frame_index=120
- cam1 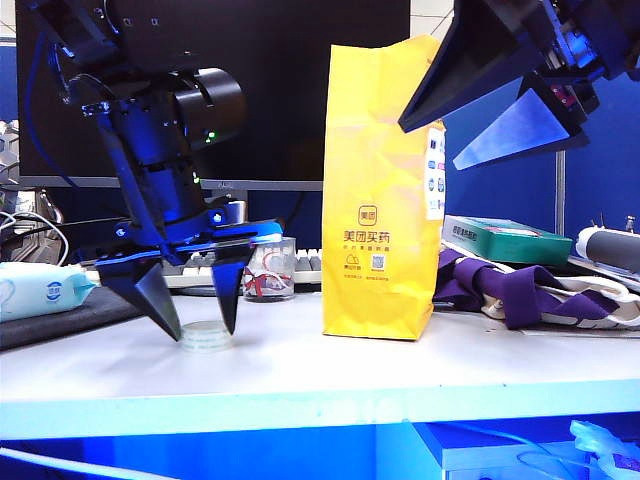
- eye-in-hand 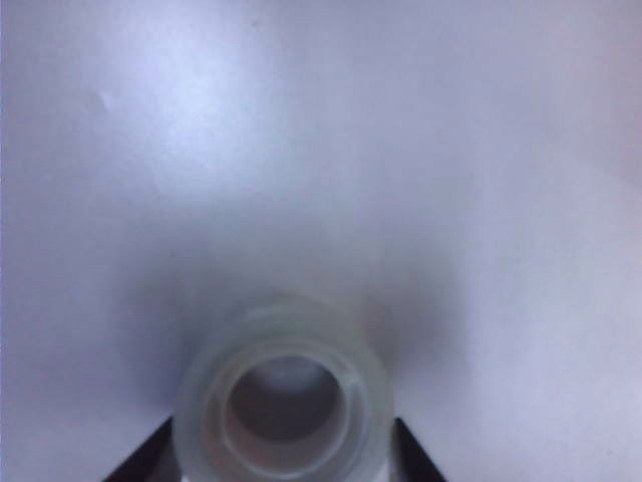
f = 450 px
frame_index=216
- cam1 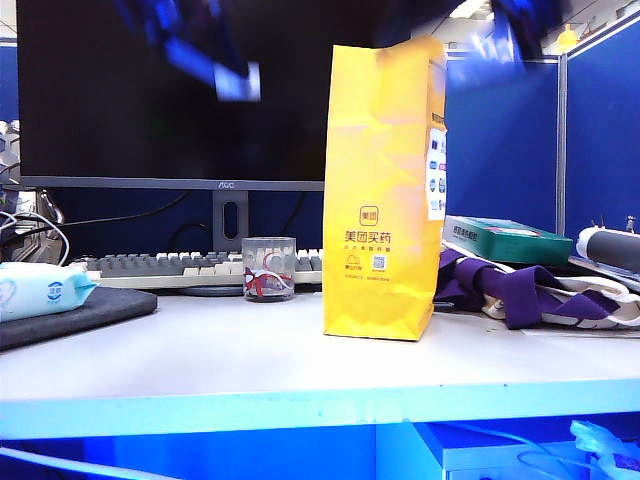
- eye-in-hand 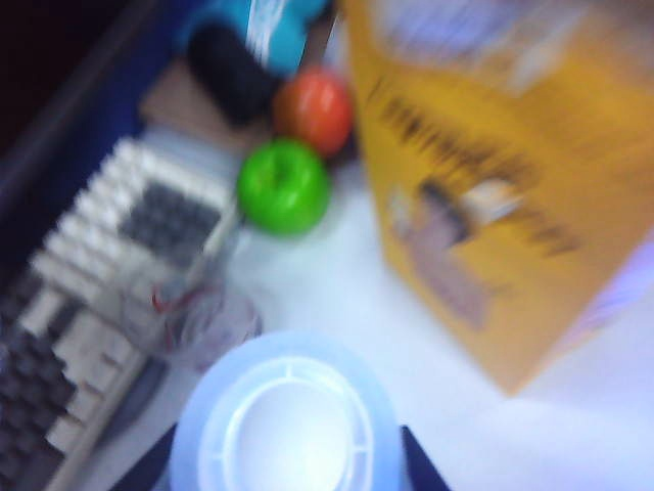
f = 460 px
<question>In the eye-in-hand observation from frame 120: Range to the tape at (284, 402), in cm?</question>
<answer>10.8</answer>
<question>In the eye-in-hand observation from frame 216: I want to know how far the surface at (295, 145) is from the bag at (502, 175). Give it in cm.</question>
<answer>25.9</answer>
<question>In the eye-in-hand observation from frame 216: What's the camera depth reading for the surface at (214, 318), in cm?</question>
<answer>33.7</answer>
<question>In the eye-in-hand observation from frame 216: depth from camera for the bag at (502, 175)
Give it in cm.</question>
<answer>15.7</answer>
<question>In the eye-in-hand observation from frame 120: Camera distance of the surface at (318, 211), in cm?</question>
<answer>11.1</answer>
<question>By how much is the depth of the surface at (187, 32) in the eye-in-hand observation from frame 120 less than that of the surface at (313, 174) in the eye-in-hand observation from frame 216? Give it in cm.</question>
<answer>28.3</answer>
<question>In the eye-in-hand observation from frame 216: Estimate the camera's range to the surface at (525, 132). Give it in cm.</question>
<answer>13.4</answer>
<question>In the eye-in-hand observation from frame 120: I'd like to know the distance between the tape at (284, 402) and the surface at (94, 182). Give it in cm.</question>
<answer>6.7</answer>
